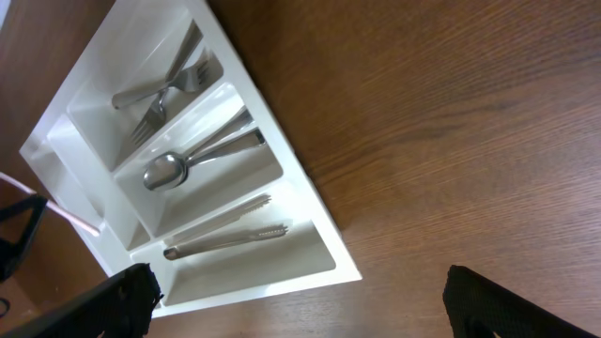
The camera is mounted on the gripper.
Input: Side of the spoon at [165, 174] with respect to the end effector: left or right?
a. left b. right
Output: a. left
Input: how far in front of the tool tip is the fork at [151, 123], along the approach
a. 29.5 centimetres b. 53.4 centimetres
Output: a. 29.5 centimetres
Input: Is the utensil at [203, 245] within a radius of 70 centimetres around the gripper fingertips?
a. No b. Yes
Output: b. Yes
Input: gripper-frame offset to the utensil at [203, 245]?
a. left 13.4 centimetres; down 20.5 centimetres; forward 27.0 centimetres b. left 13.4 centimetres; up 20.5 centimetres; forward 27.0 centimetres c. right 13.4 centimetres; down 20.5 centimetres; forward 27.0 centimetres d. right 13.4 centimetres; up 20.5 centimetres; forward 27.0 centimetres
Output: a. left 13.4 centimetres; down 20.5 centimetres; forward 27.0 centimetres
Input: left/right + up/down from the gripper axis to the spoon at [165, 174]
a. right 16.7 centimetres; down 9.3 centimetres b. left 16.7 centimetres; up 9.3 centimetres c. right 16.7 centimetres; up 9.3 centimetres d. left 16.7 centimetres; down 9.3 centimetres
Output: d. left 16.7 centimetres; down 9.3 centimetres
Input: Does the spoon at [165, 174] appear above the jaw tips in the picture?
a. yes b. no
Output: a. yes
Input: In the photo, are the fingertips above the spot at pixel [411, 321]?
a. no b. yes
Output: b. yes
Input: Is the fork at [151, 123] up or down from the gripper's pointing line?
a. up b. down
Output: b. down
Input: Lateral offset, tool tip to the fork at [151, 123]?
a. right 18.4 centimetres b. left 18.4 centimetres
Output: b. left 18.4 centimetres
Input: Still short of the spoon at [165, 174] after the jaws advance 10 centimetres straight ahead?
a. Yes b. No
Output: a. Yes
